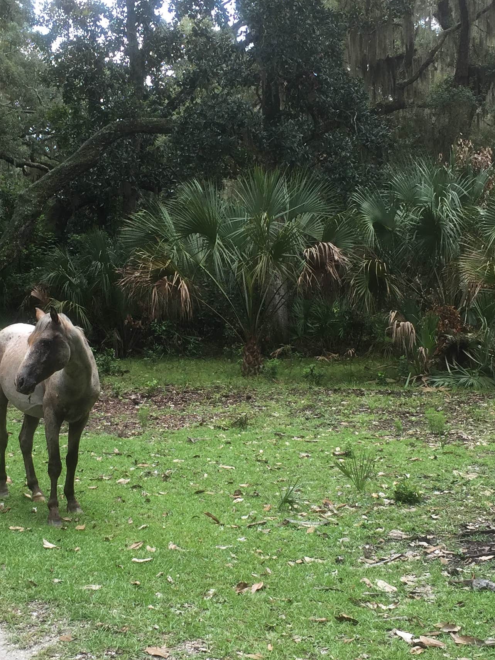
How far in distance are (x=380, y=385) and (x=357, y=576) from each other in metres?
9.24

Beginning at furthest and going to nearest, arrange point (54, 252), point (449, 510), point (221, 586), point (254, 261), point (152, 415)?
point (54, 252) → point (254, 261) → point (152, 415) → point (449, 510) → point (221, 586)

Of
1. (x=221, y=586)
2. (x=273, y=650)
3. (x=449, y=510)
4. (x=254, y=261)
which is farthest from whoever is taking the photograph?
(x=254, y=261)

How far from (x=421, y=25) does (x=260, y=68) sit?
7230 millimetres

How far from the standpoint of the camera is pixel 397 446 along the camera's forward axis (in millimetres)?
9548

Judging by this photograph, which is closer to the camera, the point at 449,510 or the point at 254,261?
the point at 449,510

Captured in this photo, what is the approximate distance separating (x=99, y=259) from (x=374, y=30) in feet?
31.7

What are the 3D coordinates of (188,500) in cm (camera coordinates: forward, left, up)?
(741, 50, -146)

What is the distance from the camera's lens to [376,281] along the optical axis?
1504 centimetres

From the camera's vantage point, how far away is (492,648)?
440cm

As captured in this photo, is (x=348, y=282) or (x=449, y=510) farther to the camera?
(x=348, y=282)

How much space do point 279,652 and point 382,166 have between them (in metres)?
17.1

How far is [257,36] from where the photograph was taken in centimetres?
1997

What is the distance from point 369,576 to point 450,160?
16.0 m

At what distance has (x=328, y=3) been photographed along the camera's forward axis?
74.7 feet

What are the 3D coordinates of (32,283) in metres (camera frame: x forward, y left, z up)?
(19.42, 4.80, 1.02)

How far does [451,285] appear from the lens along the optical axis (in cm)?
1469

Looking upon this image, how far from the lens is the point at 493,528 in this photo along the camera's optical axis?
640 centimetres

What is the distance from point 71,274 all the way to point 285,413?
329 inches

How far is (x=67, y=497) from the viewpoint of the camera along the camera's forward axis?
690cm

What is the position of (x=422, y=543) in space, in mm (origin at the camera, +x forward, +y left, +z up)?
(6149, -1225, -1499)

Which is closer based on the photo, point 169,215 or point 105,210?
point 169,215

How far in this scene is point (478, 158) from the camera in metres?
16.6
